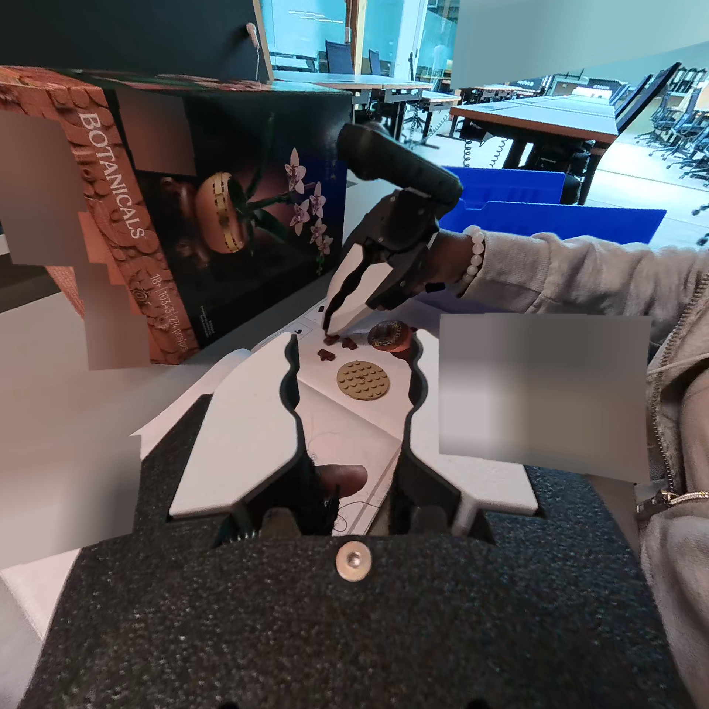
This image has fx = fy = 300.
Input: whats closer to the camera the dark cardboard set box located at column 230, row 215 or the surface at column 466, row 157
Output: the dark cardboard set box located at column 230, row 215
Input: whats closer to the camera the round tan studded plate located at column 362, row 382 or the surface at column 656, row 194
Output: the round tan studded plate located at column 362, row 382
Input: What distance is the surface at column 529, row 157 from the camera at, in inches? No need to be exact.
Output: 79in
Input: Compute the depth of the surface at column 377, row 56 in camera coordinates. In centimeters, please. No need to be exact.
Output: 388cm
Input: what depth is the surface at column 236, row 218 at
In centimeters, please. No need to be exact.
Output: 26cm
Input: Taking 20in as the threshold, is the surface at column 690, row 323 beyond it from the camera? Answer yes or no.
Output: no
